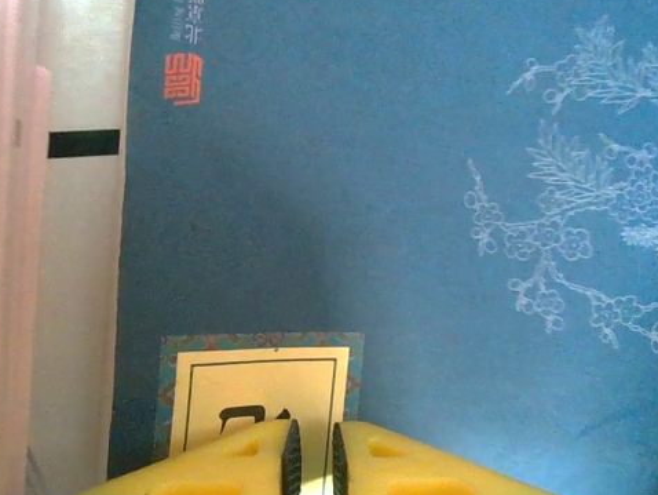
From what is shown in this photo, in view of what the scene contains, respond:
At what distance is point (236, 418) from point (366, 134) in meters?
0.051

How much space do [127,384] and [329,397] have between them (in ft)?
0.106

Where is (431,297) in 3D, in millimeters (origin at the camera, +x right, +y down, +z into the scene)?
(17, 8, 94)

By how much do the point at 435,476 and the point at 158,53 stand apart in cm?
7.1

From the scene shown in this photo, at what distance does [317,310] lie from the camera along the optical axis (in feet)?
0.293

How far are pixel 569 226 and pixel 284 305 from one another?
2.11 inches

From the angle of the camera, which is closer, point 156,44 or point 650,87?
point 156,44

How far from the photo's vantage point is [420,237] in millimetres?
93

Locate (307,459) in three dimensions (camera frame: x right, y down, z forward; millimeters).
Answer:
(-4, 35, 90)

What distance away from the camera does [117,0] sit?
78 millimetres

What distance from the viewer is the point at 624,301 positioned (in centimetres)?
10.3

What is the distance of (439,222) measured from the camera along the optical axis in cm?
9.4

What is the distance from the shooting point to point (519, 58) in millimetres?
97

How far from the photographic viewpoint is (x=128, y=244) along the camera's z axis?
0.081 meters

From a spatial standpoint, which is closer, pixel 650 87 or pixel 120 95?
pixel 120 95

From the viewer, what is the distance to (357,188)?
0.090 m

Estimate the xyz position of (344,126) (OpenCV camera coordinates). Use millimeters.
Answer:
(3, -20, 89)

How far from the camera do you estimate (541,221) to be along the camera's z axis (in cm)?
9.8

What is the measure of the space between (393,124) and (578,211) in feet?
0.126

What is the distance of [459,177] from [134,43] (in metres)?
0.056
